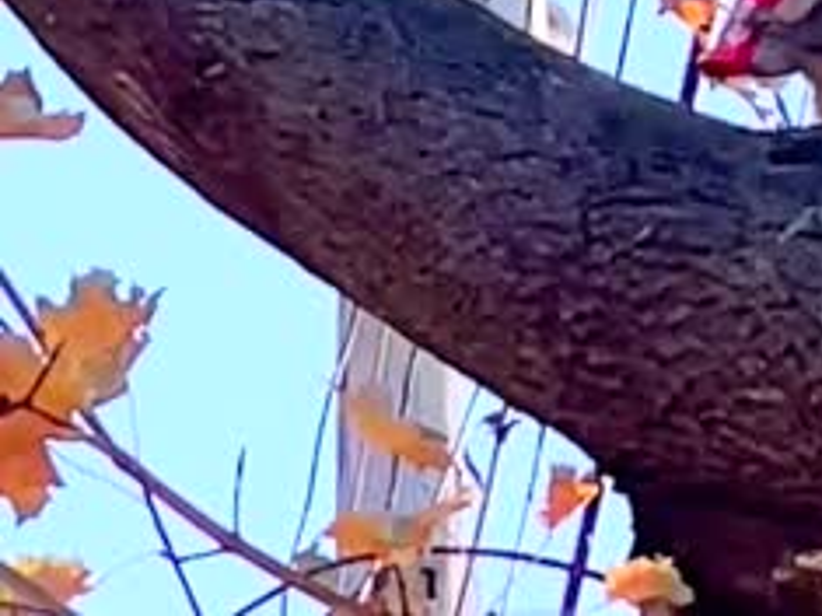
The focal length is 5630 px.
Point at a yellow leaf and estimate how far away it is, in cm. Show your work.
Pixel: (92, 344)
Opposite edges: (57, 418), (113, 278)
Size in pixels = √((113 - 57)² + (418 - 278)²) = 151 px
True size ≈ 8.4 cm
Depth = focal length · true size / size in pixels = 5630 · 8.4 / 151 = 313.2 cm
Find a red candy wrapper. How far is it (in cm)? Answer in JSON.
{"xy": [739, 33], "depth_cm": 400.4}
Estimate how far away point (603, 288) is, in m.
3.06
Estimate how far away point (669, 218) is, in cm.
307.1
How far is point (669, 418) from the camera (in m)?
3.04
